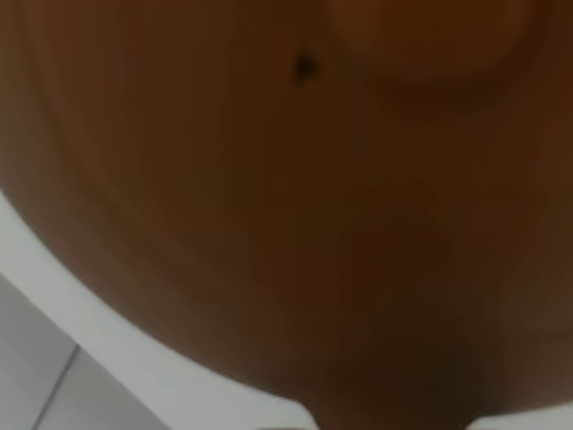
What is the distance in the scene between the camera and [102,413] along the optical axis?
1.197 ft

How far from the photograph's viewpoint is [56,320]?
12.76 inches

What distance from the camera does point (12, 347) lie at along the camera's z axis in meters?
0.345

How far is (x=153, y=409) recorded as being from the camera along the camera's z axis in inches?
13.66

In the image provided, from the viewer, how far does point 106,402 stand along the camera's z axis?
36.5cm
